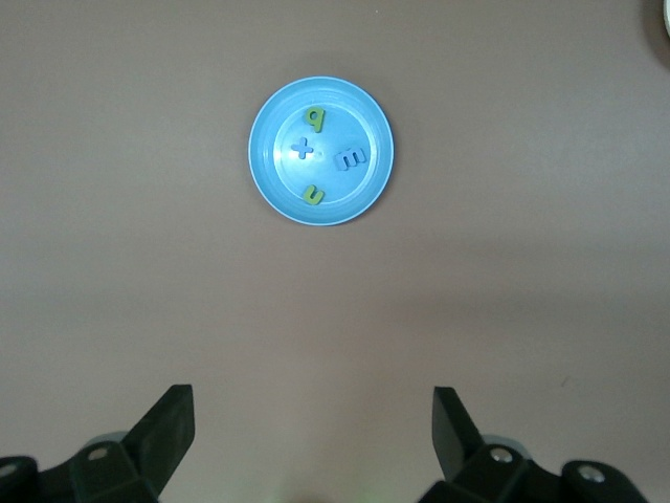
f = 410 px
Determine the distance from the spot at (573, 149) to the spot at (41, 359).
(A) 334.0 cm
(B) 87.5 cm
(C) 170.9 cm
(B) 87.5 cm
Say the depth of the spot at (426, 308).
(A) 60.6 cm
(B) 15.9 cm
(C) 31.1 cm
(A) 60.6 cm
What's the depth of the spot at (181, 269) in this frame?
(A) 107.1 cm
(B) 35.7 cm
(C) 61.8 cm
(C) 61.8 cm
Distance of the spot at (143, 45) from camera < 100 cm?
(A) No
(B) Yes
(B) Yes
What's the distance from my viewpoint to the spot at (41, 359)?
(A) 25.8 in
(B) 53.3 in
(A) 25.8 in
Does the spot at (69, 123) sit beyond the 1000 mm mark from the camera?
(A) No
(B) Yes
(A) No
